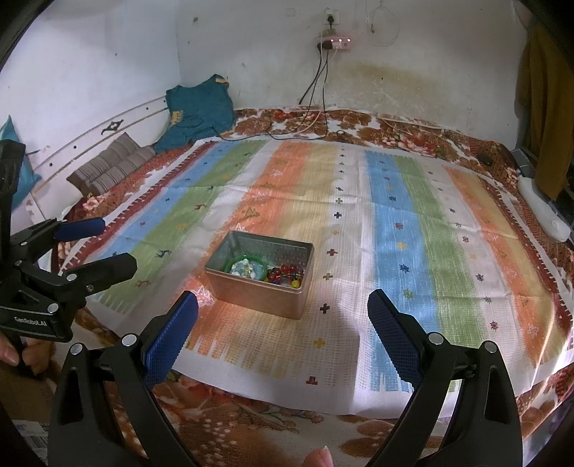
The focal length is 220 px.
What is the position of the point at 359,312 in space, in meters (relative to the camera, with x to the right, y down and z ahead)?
(0.105, 0.111, 0.292)

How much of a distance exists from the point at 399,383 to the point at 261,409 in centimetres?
16.7

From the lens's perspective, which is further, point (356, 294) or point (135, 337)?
point (356, 294)

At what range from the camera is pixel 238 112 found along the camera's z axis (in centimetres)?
109.2

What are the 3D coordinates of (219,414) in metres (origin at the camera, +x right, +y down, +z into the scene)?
(-0.069, 0.184, 0.163)

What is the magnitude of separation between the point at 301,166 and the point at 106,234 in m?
0.60

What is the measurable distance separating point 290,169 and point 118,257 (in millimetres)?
584

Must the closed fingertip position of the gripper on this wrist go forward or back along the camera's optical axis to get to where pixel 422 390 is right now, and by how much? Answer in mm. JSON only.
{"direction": "back", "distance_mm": 85}

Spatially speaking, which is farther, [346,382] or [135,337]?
[346,382]

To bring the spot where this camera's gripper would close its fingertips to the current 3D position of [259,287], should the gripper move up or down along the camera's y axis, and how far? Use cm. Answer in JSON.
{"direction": "down", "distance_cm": 3.0}

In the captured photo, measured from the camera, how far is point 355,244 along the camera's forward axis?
40.2cm

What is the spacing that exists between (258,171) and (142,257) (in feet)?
1.33

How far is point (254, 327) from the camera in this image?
284mm

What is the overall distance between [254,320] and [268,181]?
39.9 cm

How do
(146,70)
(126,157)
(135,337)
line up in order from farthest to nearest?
(146,70)
(126,157)
(135,337)

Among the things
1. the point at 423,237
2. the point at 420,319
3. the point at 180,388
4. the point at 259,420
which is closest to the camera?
the point at 259,420

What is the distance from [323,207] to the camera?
1.618ft

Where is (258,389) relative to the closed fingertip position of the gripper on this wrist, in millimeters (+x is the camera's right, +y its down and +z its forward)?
(-33, 141, 77)

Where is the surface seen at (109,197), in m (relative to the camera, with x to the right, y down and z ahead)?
(-0.599, -0.125, 0.564)

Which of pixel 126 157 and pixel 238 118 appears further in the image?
pixel 238 118

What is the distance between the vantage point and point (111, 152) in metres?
0.69

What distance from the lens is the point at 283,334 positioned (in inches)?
10.87

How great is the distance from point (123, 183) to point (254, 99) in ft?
2.78

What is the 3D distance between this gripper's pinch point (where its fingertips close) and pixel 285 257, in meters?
0.22

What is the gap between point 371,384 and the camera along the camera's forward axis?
0.20 meters

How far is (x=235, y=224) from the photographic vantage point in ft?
1.50

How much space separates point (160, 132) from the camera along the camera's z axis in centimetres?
101.3
